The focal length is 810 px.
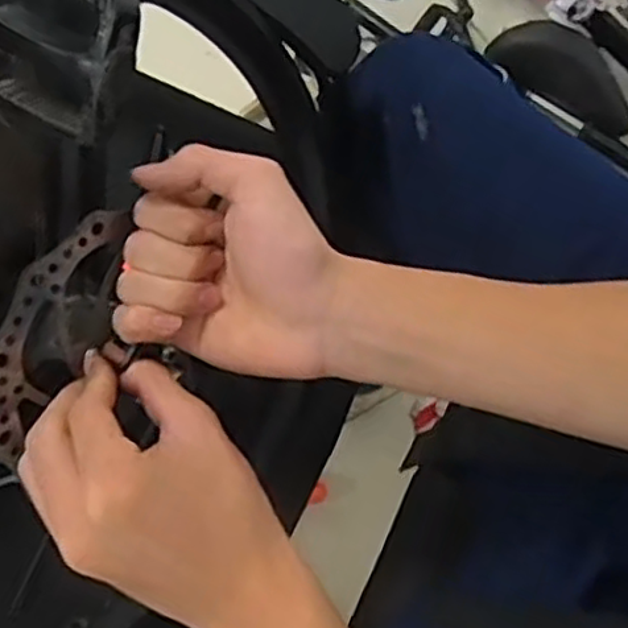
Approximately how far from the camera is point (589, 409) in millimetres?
372

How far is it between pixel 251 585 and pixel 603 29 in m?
0.999

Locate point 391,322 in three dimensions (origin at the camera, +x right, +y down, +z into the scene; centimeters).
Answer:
(3.4, 0.3, 36.3)

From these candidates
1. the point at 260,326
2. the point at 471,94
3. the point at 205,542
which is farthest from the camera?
the point at 471,94

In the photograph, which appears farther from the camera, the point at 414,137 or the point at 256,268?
the point at 414,137

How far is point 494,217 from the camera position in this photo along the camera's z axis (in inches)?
22.44

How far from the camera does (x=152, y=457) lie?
33.5 centimetres

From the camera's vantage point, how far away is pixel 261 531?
0.355 metres

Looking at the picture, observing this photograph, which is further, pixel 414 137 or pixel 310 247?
pixel 414 137

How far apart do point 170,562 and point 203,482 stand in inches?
1.29

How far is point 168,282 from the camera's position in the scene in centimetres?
36.9

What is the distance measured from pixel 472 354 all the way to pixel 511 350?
16mm

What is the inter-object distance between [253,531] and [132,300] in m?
0.113

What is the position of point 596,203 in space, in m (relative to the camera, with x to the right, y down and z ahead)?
(0.190, -0.075, 0.546)

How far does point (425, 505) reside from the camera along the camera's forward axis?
0.560 meters

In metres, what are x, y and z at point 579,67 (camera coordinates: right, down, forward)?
(0.370, -0.342, 1.104)

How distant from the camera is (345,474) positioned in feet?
3.135

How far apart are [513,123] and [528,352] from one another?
24.8 cm

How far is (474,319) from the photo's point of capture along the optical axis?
36.3 centimetres

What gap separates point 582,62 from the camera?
110.5 centimetres

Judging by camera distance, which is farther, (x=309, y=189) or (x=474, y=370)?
(x=309, y=189)

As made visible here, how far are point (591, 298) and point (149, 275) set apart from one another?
201 millimetres

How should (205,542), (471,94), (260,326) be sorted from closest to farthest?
(205,542) < (260,326) < (471,94)
